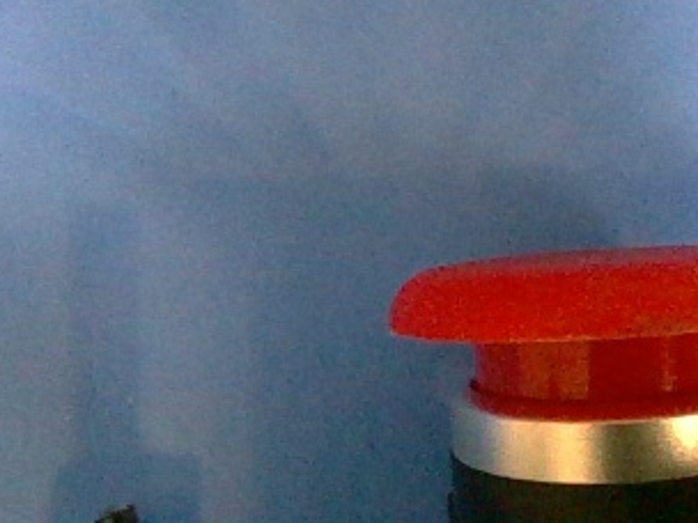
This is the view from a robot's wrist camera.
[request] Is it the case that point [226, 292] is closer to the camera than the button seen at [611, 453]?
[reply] No.
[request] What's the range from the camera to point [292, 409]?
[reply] 10.7 centimeters.
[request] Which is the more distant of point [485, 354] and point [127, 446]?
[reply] Point [127, 446].
